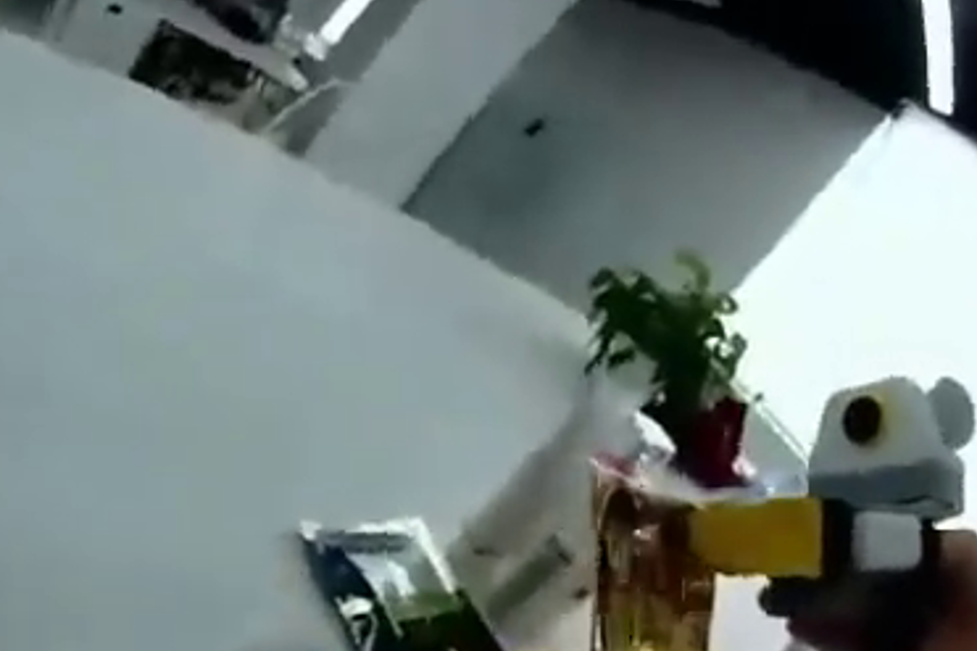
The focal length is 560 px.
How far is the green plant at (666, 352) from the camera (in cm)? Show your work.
True size ≈ 29.5 cm
Opposite edges: (649, 278), (681, 417)
Apparent size = √((681 − 649)² + (417 − 278)²) = 143 px
Depth = focal length × true size / apparent size = 560 × 29.5 / 143 = 115.5 cm
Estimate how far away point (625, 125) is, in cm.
299.2
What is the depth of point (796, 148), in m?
2.517
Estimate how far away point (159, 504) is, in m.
0.246
